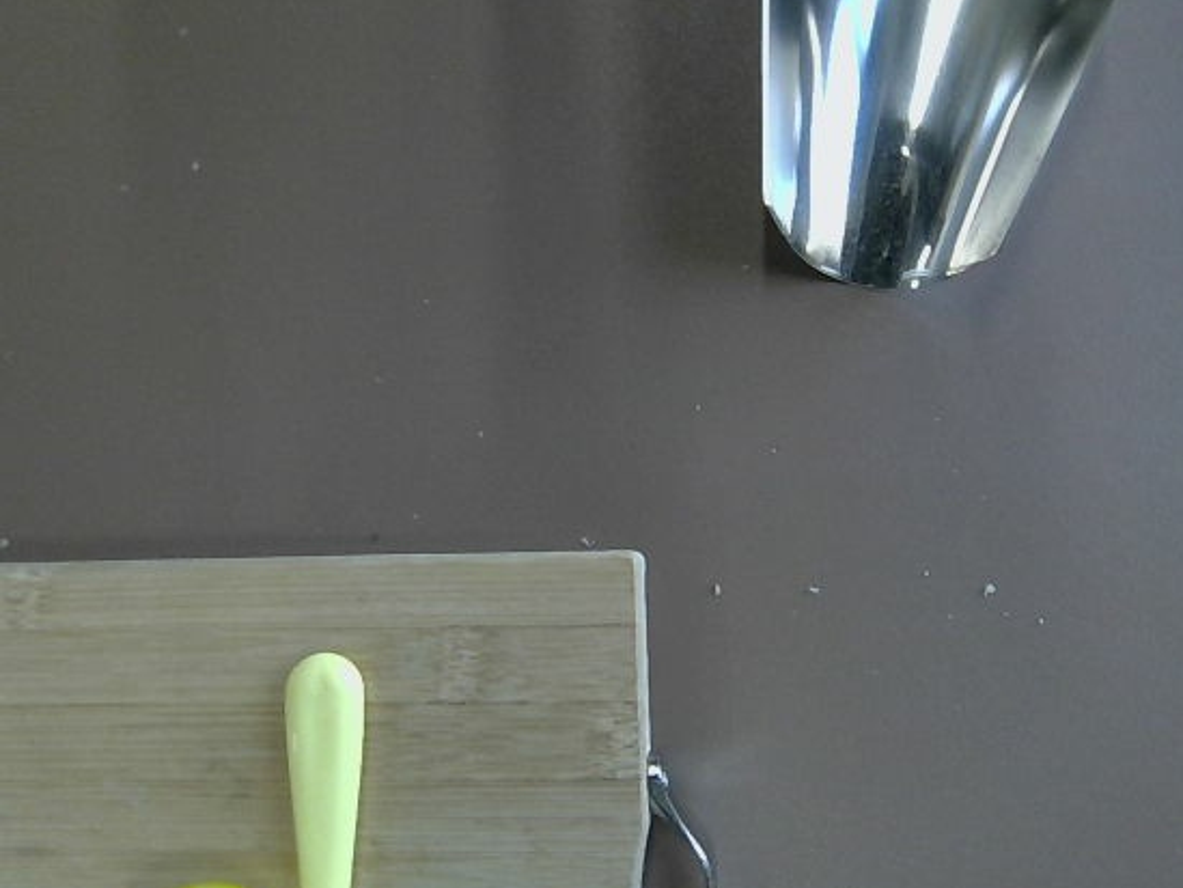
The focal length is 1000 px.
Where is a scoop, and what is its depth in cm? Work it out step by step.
Position in the image: (940, 108)
Opposite edges: (763, 121), (1061, 121)
Size in pixels = 1061 - 763 = 298 px
Physical size ≈ 8.7 cm
Depth = focal length · physical size / size in pixels = 1000 · 8.7 / 298 = 29.2 cm
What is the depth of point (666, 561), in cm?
30.7
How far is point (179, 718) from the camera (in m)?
0.297
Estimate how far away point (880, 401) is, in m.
0.304
